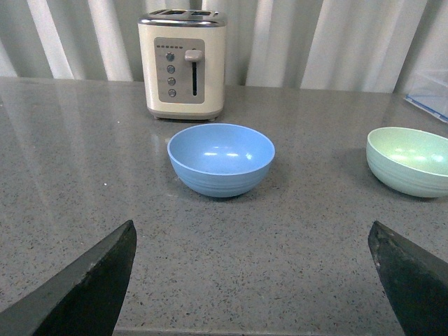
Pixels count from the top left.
Operator: From fingertips to the toaster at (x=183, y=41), what's the distance?
a) 26.8 cm b) 44.1 cm c) 16.3 cm d) 9.9 cm
Robot: b) 44.1 cm
